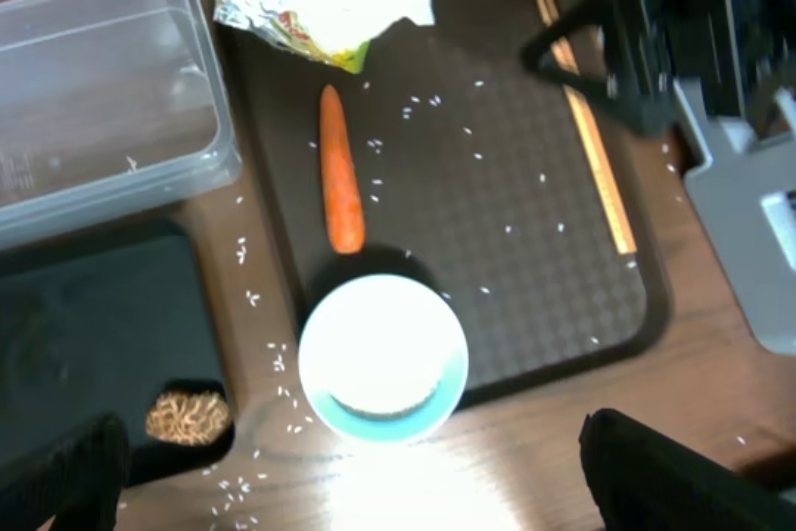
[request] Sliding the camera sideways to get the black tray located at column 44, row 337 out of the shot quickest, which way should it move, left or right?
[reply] right
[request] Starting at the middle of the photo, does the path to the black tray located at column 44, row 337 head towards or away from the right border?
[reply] away from
